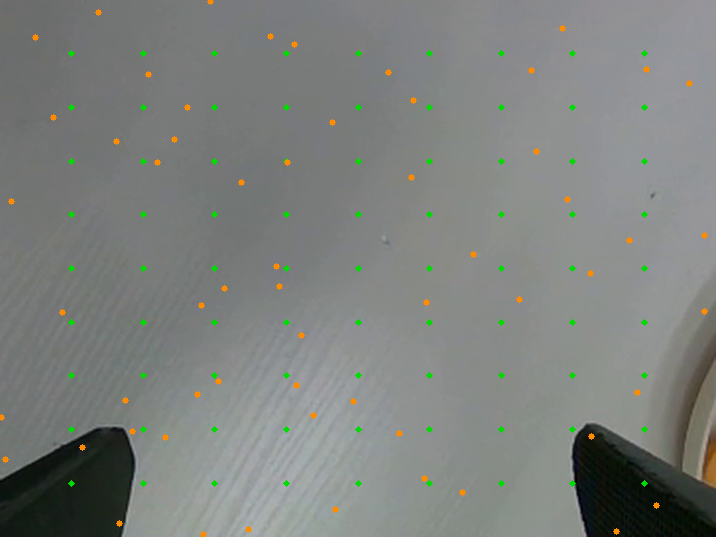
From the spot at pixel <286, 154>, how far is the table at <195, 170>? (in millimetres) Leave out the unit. 33
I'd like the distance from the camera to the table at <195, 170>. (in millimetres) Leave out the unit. 269
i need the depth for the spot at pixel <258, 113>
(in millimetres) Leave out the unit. 276
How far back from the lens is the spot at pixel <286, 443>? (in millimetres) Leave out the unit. 295
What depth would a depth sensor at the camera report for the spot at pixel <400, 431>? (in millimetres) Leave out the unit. 315
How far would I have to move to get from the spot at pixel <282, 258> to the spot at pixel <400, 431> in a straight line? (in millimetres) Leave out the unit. 89
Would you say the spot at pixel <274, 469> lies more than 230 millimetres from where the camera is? Yes.
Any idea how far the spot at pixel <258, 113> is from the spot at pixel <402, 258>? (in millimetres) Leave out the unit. 79
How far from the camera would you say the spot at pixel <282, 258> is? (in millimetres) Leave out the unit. 285
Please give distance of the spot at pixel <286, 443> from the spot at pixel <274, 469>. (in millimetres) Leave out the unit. 11
